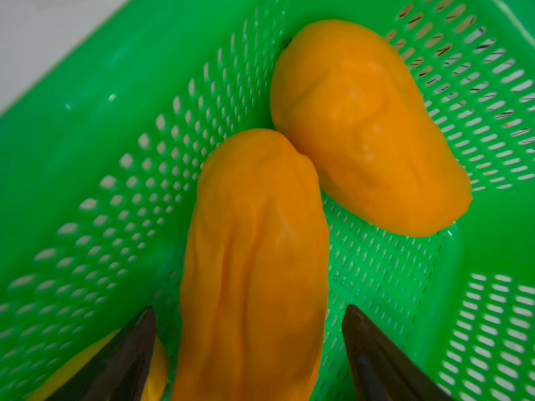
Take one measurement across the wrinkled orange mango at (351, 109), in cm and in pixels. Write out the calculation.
Real size ≈ 13.1 cm
Opposite edges: (295, 36), (441, 228)
Size in the image = √((441 - 295)² + (228 - 36)²) = 241 px
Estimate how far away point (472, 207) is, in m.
0.176
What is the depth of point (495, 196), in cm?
16.1
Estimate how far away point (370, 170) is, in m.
0.110
